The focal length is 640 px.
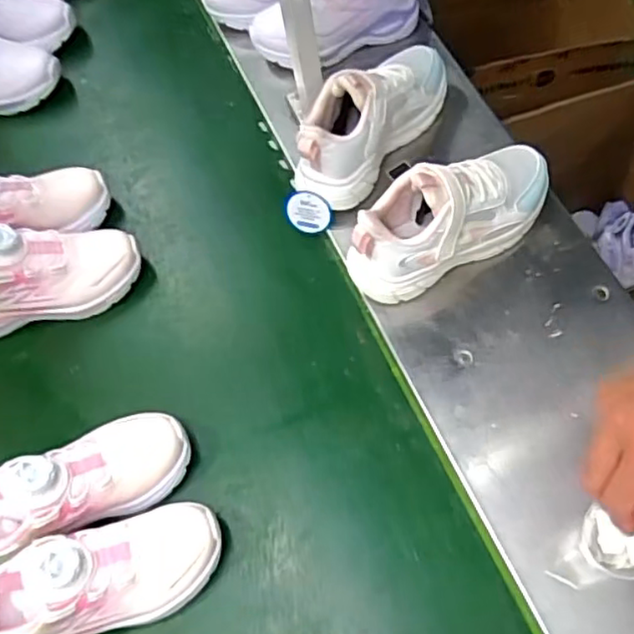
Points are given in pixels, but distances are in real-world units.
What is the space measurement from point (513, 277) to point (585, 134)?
25.05 inches

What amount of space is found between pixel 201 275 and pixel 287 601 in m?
0.350

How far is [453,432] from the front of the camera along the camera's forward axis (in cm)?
56.2

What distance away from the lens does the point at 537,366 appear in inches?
22.67

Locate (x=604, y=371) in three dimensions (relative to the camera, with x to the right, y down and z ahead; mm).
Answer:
(271, 51, 559)

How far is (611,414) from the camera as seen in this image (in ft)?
1.275

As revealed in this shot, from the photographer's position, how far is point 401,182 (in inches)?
22.99

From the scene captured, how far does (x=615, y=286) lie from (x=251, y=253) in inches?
15.23

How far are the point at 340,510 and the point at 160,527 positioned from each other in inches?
5.84

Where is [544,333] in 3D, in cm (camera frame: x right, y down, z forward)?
(22.3, 1.7, 59.1)

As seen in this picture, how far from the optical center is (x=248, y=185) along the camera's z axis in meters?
0.772

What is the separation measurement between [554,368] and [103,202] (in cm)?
50.7

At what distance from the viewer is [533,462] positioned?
0.540 m

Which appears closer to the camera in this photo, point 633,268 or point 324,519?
point 324,519

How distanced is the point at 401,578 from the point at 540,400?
0.660 feet

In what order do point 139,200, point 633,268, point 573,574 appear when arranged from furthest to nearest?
point 633,268 → point 139,200 → point 573,574

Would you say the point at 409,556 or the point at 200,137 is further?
the point at 200,137

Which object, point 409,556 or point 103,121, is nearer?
point 409,556

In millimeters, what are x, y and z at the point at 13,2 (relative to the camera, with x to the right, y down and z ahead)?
(-360, -386, 890)

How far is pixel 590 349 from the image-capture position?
57.3cm

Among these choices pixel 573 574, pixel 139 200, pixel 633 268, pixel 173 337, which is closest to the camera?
pixel 573 574

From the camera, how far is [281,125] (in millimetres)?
770

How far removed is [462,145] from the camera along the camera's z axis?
730mm
